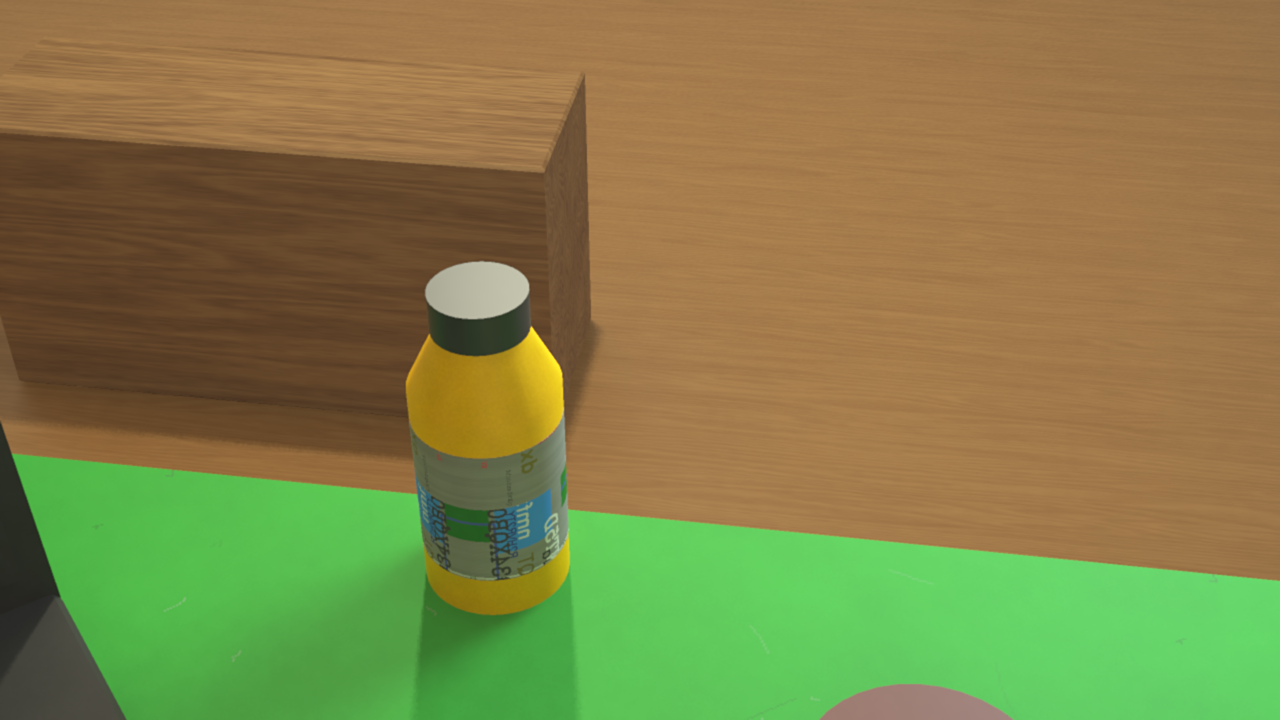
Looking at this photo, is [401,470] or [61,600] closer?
[61,600]

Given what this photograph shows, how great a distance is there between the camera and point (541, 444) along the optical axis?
0.468 m

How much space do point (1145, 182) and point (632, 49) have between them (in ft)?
3.178

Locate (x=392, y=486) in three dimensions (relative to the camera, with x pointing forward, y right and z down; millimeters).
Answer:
(1927, -304, 155)

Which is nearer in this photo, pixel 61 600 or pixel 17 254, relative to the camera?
pixel 61 600

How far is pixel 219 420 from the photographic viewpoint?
6.674 ft

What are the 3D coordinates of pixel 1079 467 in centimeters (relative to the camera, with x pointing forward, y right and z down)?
(195.3, 54.6, 13.4)

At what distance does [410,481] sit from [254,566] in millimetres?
1429

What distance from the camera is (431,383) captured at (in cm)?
45.8

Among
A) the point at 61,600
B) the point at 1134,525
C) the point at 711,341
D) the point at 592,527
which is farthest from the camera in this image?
the point at 711,341

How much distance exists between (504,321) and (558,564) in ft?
0.315

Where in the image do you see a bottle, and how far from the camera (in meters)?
(488,444), 0.458 meters

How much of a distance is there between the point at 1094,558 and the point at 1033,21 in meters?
1.519

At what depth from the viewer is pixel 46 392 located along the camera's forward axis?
2084 mm

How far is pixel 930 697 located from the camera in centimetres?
44.5

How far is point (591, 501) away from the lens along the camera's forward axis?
1.904m

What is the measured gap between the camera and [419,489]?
19.12 inches

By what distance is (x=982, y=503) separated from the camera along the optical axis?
6.229ft
